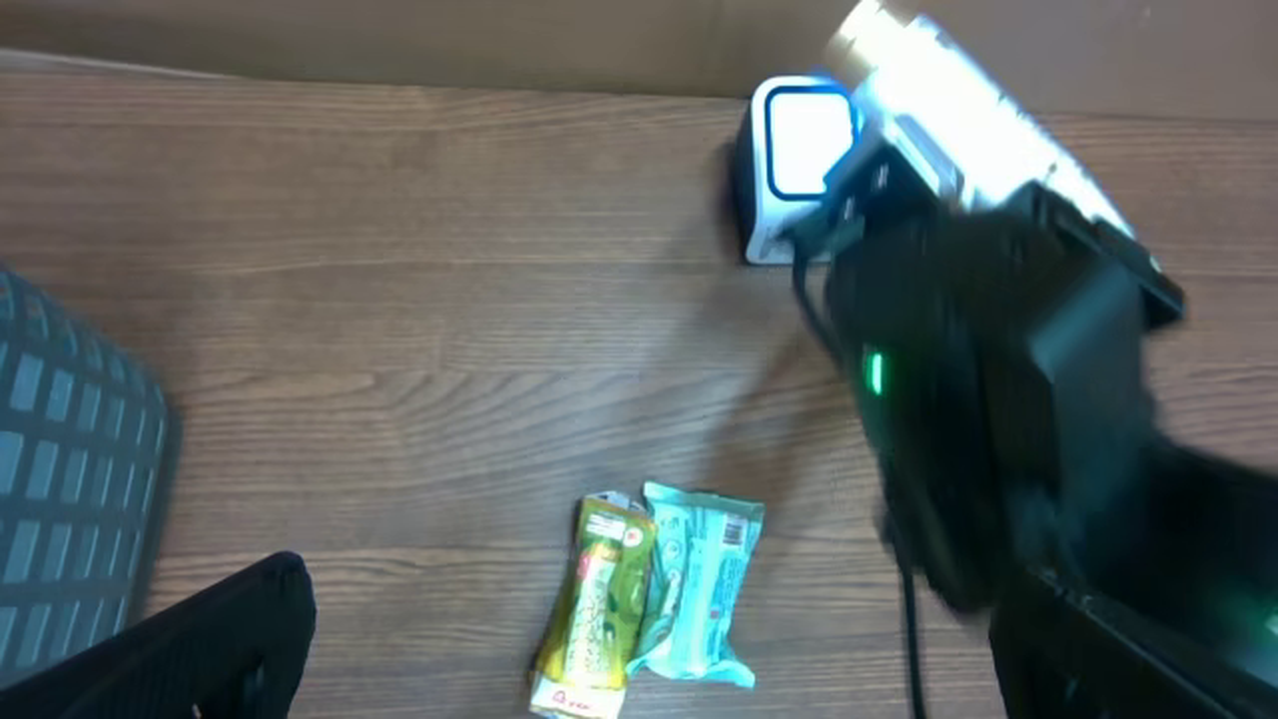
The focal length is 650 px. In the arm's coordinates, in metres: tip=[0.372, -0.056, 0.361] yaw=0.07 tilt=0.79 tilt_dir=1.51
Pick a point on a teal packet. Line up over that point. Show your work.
Teal packet: pixel (707, 522)
Where the gripper would land: (568, 582)
Gap right in the picture: about 0.094 m
Gap up in the picture: about 0.042 m
Picture right, in the arm's axes = (cos(yaw), sin(yaw)) = (cos(0.07), sin(0.07)) = (0.998, 0.070)
Picture up, in the arm's axes = (-sin(yaw), cos(yaw)) = (-0.070, 0.998)
Move = gap right * picture right + gap up * picture up = 0.094 * (0.998, 0.070) + 0.042 * (-0.070, 0.998) = (0.091, 0.048) m
Target = tip + move = (0.372, -0.056) + (0.091, 0.048) = (0.463, -0.008) m
Length of the move = sqrt(0.091^2 + 0.048^2) = 0.103 m
Lined up before the move (within 0.02 m)? 0.103 >= 0.02, so no
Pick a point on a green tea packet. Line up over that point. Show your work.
Green tea packet: pixel (588, 650)
Where the gripper would land: (568, 582)
Gap right in the picture: about 0.013 m
Gap up in the picture: about -0.038 m
Picture right, in the arm's axes = (cos(yaw), sin(yaw)) = (cos(0.07), sin(0.07)) = (0.998, 0.070)
Picture up, in the arm's axes = (-sin(yaw), cos(yaw)) = (-0.070, 0.998)
Move = gap right * picture right + gap up * picture up = 0.013 * (0.998, 0.070) + (-0.038) * (-0.070, 0.998) = (0.016, -0.037) m
Target = tip + move = (0.372, -0.056) + (0.016, -0.037) = (0.388, -0.093) m
Length of the move = sqrt(0.016^2 + (-0.037)^2) = 0.040 m
Lined up before the move (within 0.02 m)? 0.040 >= 0.02, so no
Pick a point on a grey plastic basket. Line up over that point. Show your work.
Grey plastic basket: pixel (90, 436)
Where the gripper would land: (568, 582)
Gap right in the picture: about -0.252 m
Gap up in the picture: about 0.068 m
Picture right, in the arm's axes = (cos(yaw), sin(yaw)) = (cos(0.07), sin(0.07)) = (0.998, 0.070)
Picture up, in the arm's axes = (-sin(yaw), cos(yaw)) = (-0.070, 0.998)
Move = gap right * picture right + gap up * picture up = -0.252 * (0.998, 0.070) + 0.068 * (-0.070, 0.998) = (-0.256, 0.050) m
Target = tip + move = (0.372, -0.056) + (-0.256, 0.050) = (0.116, -0.006) m
Length of the move = sqrt((-0.256)^2 + 0.050^2) = 0.261 m
Lined up before the move (within 0.02 m)? 0.261 >= 0.02, so no
